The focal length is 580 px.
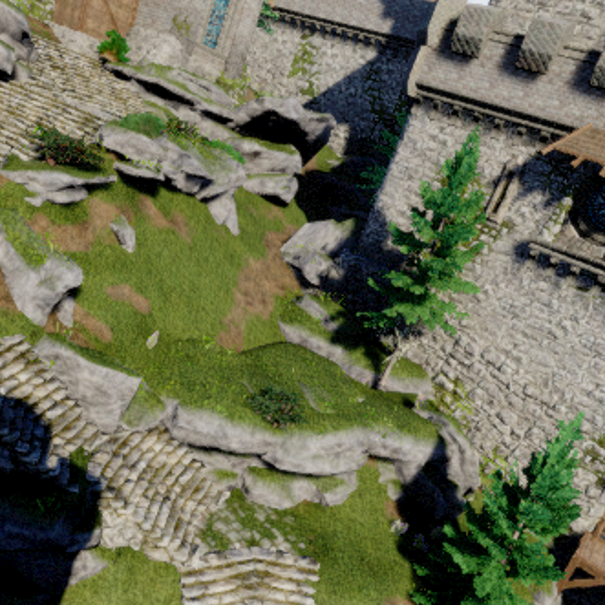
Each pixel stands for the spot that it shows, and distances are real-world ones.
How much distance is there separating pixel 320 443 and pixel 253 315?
7.83 m

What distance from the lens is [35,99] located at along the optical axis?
2335 centimetres

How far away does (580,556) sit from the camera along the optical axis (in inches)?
839

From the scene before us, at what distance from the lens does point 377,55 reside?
42845 mm

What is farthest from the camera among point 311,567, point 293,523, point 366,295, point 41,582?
point 366,295

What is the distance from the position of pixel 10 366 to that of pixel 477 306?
61.7 feet

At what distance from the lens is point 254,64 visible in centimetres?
4822

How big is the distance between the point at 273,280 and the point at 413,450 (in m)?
11.1

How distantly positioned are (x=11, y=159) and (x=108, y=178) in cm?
320

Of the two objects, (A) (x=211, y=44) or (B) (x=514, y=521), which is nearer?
(B) (x=514, y=521)

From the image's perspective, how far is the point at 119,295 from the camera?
20327 mm

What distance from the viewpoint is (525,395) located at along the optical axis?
2458 centimetres

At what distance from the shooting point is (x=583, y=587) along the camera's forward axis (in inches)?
905

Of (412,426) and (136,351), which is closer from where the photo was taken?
(136,351)

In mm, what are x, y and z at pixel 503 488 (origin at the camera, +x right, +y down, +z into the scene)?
(6265, 5860, 18118)

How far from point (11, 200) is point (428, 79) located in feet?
59.5

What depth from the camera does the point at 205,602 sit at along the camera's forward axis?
1546 cm

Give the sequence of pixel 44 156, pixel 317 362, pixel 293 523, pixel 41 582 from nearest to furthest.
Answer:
pixel 41 582
pixel 293 523
pixel 44 156
pixel 317 362

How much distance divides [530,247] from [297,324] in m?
10.3

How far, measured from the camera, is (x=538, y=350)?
80.9 feet

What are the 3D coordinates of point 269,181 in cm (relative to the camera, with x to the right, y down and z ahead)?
(-187, -668, 3309)

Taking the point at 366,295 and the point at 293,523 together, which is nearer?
the point at 293,523

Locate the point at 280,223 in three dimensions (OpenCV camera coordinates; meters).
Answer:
(-1.26, -4.35, 33.18)
